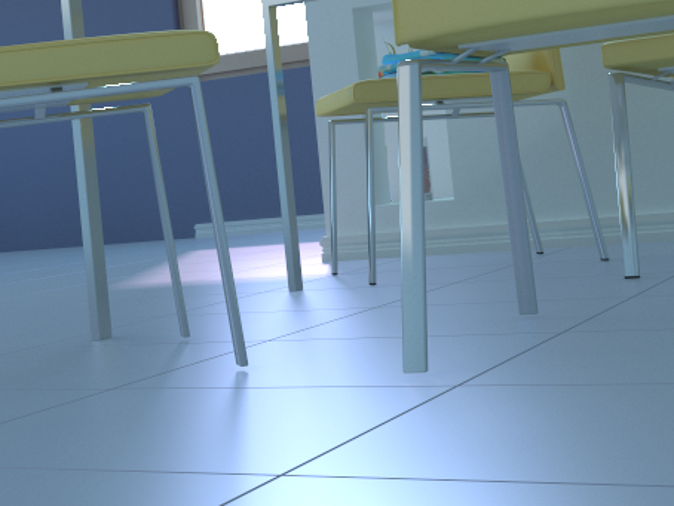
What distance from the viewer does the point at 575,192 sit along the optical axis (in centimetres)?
304

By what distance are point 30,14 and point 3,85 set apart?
17.0 ft

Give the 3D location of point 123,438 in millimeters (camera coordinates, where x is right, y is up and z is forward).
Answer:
(-179, -156, 1109)

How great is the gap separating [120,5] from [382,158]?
3135 millimetres

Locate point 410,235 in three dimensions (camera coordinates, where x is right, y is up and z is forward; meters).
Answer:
(0.07, 0.02, 1.32)

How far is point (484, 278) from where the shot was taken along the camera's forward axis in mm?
2405

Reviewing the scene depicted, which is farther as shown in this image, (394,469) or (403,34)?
(403,34)

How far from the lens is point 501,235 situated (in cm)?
312

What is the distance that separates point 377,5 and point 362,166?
0.40 metres

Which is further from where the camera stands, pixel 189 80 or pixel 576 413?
pixel 189 80

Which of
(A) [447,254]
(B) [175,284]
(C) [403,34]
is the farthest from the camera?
(A) [447,254]

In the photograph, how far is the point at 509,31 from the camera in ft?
4.33

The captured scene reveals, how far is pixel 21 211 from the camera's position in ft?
21.2

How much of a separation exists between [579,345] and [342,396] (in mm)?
332

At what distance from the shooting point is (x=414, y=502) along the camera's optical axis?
0.82 m

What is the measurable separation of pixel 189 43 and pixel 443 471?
0.69 m

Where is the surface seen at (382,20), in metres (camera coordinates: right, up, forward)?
(0.12, 0.63, 3.54)

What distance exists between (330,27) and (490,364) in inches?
79.9

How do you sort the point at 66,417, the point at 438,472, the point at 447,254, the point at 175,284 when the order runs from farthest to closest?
the point at 447,254 → the point at 175,284 → the point at 66,417 → the point at 438,472

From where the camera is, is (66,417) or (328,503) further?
(66,417)

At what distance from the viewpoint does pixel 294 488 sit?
88 cm

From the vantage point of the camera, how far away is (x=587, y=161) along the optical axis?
3.02m

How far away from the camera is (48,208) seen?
640 centimetres
